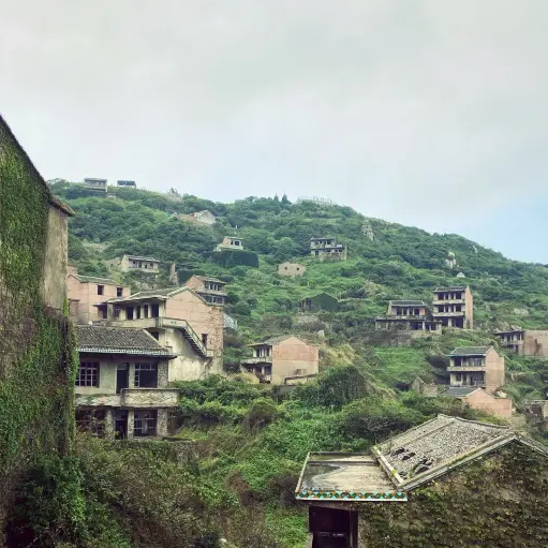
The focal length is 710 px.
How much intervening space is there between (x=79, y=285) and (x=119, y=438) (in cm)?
2243

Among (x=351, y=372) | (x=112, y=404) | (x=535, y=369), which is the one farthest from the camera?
(x=535, y=369)

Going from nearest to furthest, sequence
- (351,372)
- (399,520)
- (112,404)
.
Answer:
(399,520)
(112,404)
(351,372)

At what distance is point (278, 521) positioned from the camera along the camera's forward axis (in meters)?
29.1

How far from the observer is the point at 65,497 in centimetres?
1628

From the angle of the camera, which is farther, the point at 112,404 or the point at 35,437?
the point at 112,404

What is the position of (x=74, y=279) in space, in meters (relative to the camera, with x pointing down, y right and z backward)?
(0.38, -14.11, -50.03)

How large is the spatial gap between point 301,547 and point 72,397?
34.2 ft

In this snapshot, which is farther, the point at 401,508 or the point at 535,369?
the point at 535,369

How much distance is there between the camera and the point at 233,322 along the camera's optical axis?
207ft

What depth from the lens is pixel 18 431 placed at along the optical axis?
649 inches

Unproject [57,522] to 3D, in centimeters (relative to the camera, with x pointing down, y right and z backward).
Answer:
(559, -486, -1574)

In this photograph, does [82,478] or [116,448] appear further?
[116,448]

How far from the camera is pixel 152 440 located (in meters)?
26.8

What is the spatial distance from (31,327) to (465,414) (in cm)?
2751

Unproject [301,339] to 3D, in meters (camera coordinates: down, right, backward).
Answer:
(4.74, 2.01, -51.50)

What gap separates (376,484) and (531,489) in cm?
419

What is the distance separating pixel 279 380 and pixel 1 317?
1298 inches

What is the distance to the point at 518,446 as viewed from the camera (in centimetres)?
1627

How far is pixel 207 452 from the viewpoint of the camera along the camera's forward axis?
34918 millimetres

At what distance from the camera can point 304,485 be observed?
19.5 metres

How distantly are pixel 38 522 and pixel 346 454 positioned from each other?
14608mm

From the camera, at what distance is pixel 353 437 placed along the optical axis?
113ft
